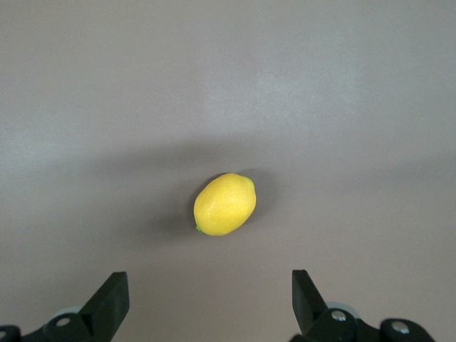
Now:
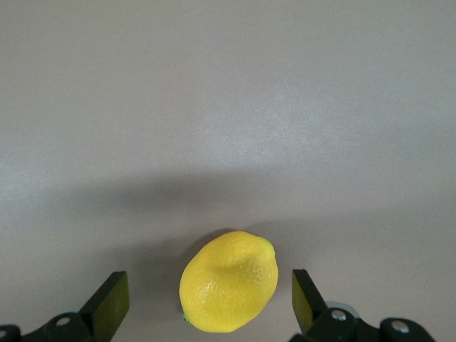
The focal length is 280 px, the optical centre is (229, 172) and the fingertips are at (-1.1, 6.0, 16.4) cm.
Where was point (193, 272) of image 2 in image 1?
[202, 198]
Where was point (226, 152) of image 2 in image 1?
[223, 121]
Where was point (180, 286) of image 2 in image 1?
[194, 206]
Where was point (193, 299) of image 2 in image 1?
[203, 213]
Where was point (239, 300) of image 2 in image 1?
[231, 212]
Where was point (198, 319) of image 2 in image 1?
[205, 225]
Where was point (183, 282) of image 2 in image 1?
[196, 204]
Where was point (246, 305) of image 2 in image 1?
[235, 216]
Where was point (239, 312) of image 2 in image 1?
[231, 220]
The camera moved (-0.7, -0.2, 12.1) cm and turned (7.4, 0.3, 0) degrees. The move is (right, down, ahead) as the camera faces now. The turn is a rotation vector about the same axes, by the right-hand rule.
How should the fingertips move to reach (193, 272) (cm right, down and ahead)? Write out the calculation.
Same point in image 1: (202, 198)
Lens distortion: small
Corrected for the turn = (202, 198) rotated by (-7.4, -0.3, 0) degrees = (200, 235)
Disparity in y = 235 - 272 = -37 px
Pixels from centre = 235 - 172 = 63 px
Depth = (focal length * move down - pixels from centre * move ahead) / disparity = (280 * (-0.2) - 63 * 12.1) / (-37) = (-56 - 762.3) / (-37) = -818.3 / (-37) = 22.1 cm
Right of the camera = (x - centre x) * depth / focal length = (193 - 229) * 22.1 / 280 = -2.8 cm
Down from the camera = (y - centre y) * depth / focal length = (272 - 172) * 22.1 / 280 = 7.9 cm
Offset = (right, down, depth) - fingertips = (-2.8, 7.9, 22.1) - (-1.1, 6.0, 16.4) = (-1.7, 1.9, 5.7) cm
Between the fingers? no
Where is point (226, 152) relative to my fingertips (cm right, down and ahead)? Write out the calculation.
Same point in image 1: (223, 121)
Lens distortion: small
Corrected for the turn = (223, 121) rotated by (-7.4, -0.3, 0) degrees = (222, 158)
Disparity in y = 158 - 152 = 6 px, too small to triangulate
Estimated depth ~ 24.8 cm
Right of the camera = (x - centre x) * depth / focal length = (226 - 229) * 24.8 / 280 = -0.3 cm
Down from the camera = (y - centre y) * depth / focal length = (152 - 172) * 24.8 / 280 = -1.8 cm
Offset = (right, down, depth) - fingertips = (-0.3, -1.8, 24.8) - (-1.1, 6.0, 16.4) = (0.8, -7.8, 8.4) cm
Between the fingers? no
